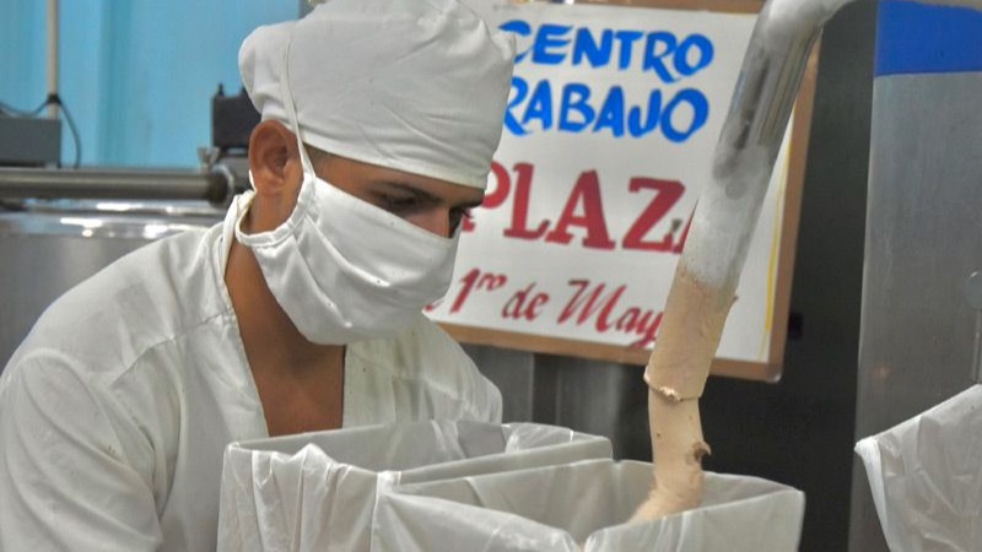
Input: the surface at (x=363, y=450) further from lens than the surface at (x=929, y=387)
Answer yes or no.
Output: No.
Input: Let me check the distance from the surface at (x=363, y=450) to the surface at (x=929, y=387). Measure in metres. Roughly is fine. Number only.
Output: 0.5
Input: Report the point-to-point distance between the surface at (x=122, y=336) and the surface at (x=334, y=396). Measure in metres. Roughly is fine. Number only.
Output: 0.2
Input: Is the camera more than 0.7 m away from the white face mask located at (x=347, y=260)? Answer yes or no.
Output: Yes.
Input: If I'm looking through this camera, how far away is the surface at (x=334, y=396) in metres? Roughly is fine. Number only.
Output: 1.7
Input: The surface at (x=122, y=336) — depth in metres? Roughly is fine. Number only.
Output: 1.5
